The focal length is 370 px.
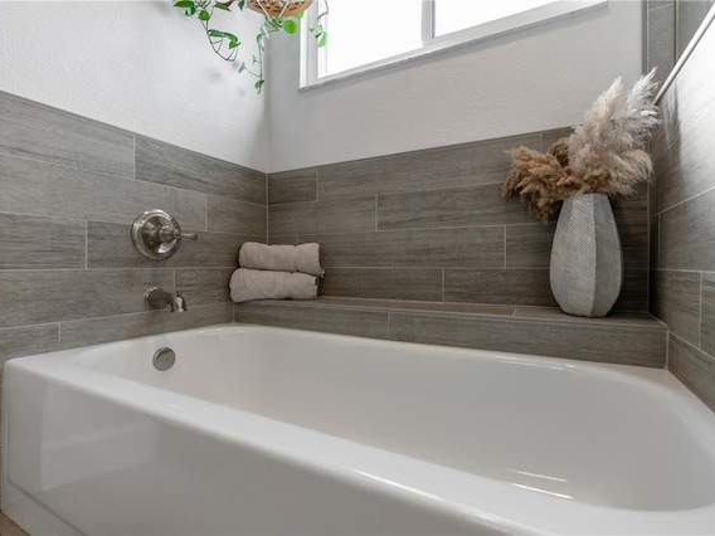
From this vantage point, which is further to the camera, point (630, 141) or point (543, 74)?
point (543, 74)

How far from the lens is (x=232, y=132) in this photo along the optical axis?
66.7 inches

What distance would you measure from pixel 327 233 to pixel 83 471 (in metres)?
1.21

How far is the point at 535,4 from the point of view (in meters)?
1.37

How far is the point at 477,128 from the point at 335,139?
643 millimetres

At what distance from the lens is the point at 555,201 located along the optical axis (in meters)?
1.18

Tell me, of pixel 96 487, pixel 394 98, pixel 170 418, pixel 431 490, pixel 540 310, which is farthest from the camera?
pixel 394 98

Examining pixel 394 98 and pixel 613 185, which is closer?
pixel 613 185

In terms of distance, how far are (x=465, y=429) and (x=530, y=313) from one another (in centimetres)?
40

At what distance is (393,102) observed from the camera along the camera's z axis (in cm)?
159

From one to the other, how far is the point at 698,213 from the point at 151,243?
151cm

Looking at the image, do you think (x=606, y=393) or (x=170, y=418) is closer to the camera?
(x=170, y=418)

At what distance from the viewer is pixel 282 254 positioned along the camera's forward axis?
1.63 m

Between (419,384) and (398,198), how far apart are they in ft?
2.57

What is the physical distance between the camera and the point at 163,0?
138 cm

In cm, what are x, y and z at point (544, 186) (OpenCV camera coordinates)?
(59, -26, 117)

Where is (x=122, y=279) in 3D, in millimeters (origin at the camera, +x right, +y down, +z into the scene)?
(-779, 40, 1262)

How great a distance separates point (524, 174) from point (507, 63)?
471 millimetres

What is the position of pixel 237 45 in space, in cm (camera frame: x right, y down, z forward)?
(-50, -94, 159)

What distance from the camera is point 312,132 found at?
1788mm

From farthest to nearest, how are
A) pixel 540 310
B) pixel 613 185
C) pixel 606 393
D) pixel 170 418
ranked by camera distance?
pixel 540 310, pixel 613 185, pixel 606 393, pixel 170 418

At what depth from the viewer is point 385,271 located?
160 centimetres

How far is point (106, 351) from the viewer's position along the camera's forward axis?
1.14 m
